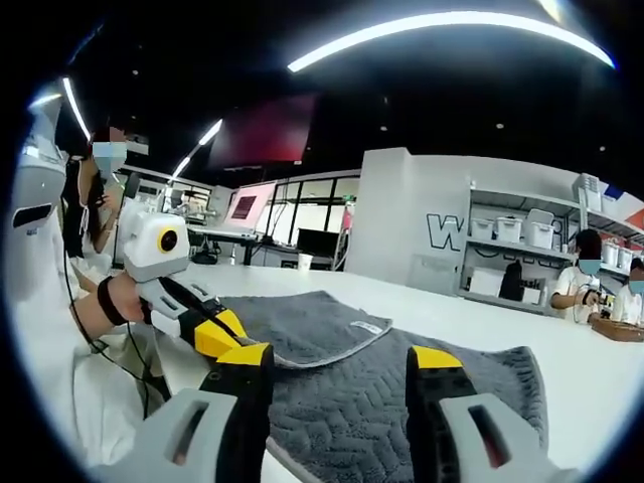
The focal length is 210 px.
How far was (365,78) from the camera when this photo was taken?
5.933 ft

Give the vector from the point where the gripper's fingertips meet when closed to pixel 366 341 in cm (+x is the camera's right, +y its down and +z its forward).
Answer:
(3.7, 8.0, 17.1)

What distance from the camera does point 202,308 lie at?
0.17m

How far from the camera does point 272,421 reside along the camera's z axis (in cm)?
11.4

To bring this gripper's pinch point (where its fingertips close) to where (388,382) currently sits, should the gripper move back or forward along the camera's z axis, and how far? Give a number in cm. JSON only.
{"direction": "forward", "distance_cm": 6.6}

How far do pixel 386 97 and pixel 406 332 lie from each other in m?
2.70

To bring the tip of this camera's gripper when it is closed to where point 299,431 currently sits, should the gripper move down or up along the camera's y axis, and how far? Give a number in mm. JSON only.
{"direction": "down", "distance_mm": 73}

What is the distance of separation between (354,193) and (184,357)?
4.11 metres

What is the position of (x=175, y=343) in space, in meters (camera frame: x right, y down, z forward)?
(-0.184, 0.106, 0.177)

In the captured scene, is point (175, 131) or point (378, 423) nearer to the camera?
point (378, 423)

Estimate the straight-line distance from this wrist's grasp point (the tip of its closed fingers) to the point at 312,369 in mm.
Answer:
108

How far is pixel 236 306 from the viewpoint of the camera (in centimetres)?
33.3

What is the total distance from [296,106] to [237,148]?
33.3 cm

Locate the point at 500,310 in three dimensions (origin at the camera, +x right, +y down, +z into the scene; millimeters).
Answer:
(779, 275, 744)

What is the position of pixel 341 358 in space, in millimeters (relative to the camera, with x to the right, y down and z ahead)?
(9, 131, 237)

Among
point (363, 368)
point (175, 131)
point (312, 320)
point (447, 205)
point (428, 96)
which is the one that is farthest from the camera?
point (175, 131)

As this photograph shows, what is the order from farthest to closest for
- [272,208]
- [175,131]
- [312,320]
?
[272,208], [175,131], [312,320]

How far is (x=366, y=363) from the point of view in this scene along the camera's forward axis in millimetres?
234

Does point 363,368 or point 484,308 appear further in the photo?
point 484,308

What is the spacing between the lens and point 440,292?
186.8cm

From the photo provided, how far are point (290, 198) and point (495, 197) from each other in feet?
14.55

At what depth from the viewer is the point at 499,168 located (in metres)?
2.11

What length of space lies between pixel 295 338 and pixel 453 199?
2.93m

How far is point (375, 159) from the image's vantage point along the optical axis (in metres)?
3.02

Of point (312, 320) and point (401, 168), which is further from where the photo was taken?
point (401, 168)

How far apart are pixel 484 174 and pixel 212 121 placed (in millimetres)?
4529

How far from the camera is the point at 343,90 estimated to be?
6.734 feet
